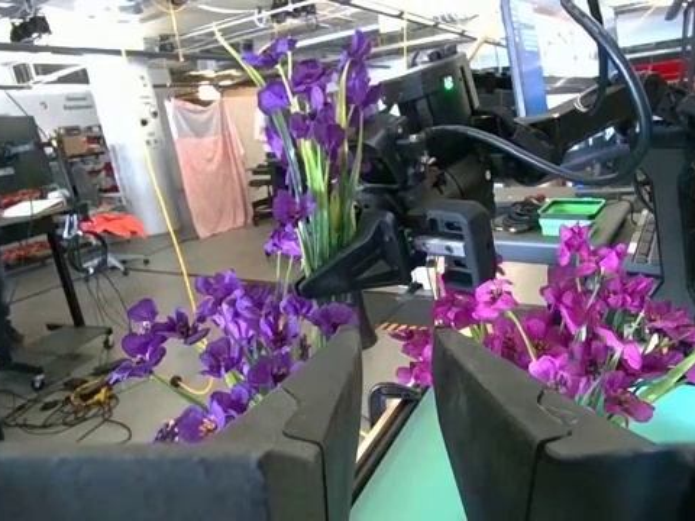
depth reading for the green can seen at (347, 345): not in this picture
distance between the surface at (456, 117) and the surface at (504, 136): 0.05 meters
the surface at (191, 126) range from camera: 5.49 meters
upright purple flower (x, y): (310, 102)
